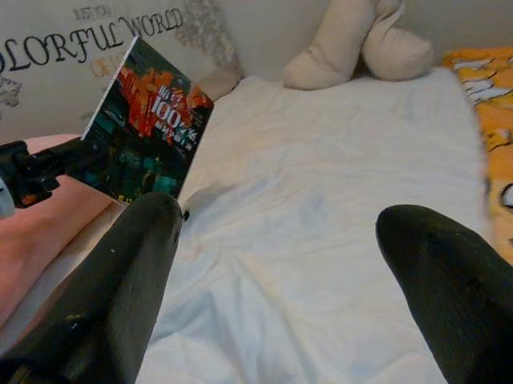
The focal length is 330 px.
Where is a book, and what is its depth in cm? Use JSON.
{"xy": [147, 126], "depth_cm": 42.6}
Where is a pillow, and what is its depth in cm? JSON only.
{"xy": [62, 48], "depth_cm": 74.8}
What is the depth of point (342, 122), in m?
0.787
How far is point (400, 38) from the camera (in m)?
0.985
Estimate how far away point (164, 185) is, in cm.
44.5
